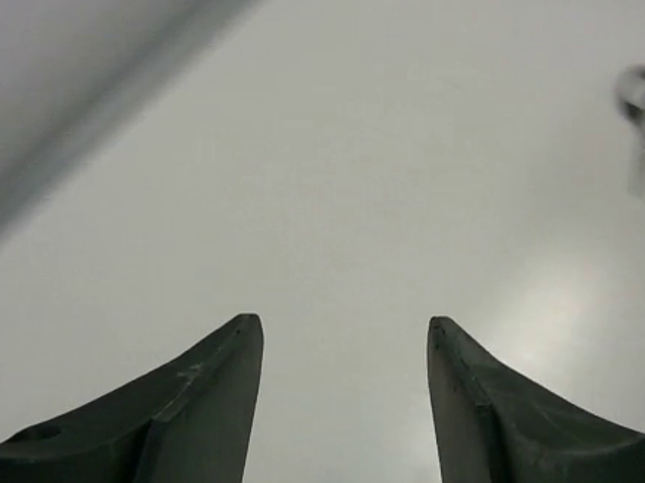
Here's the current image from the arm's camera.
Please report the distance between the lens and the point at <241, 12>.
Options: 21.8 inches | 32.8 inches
21.8 inches
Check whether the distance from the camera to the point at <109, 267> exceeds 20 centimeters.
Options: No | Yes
Yes
